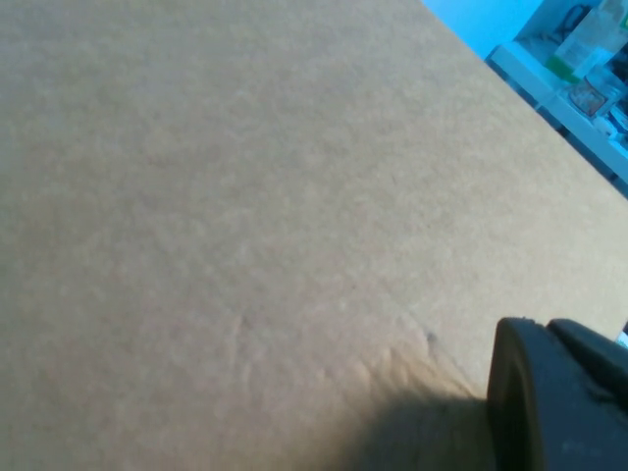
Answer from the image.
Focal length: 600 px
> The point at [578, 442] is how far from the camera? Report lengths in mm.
77 mm
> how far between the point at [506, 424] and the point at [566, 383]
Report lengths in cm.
1.7 cm
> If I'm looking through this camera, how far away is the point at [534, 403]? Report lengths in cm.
8.6 cm
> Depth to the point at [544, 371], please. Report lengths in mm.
96 mm
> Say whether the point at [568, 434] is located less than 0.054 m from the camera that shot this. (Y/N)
N
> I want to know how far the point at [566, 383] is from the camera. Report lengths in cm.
9.2 cm
